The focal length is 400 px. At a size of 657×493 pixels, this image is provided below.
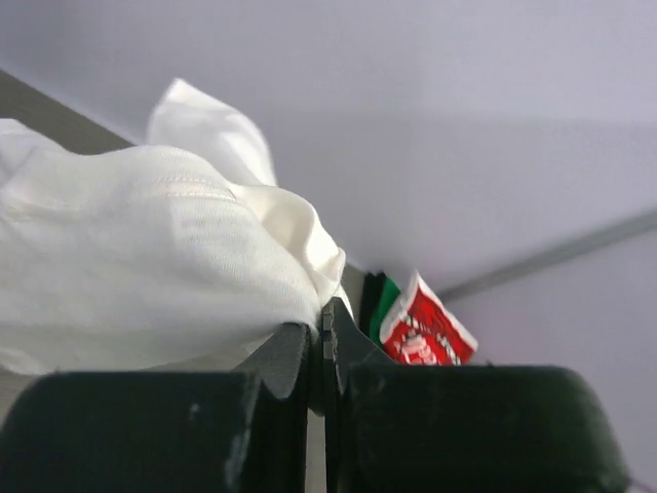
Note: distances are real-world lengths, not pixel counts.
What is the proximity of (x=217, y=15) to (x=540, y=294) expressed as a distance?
0.90 m

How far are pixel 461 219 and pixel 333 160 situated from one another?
334 mm

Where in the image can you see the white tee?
(134, 266)

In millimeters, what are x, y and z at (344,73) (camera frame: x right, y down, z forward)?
(23, -267, 612)

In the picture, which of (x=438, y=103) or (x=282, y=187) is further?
(x=282, y=187)

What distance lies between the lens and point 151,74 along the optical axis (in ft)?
2.02

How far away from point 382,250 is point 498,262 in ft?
1.01

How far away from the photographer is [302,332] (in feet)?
0.33

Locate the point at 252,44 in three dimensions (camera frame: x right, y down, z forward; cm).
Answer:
(-11.1, -29.3, 57.5)

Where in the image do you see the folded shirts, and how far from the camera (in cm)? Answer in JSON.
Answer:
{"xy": [427, 334], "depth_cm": 90.4}

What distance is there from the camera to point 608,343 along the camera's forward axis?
2.709 ft

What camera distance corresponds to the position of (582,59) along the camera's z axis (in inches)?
23.02

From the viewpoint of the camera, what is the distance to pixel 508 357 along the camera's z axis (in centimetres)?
96.8

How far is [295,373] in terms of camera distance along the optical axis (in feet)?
0.24

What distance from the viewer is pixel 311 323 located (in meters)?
0.12

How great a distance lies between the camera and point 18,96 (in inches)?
23.40

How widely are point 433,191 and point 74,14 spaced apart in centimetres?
65.8

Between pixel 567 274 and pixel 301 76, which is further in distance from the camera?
pixel 567 274
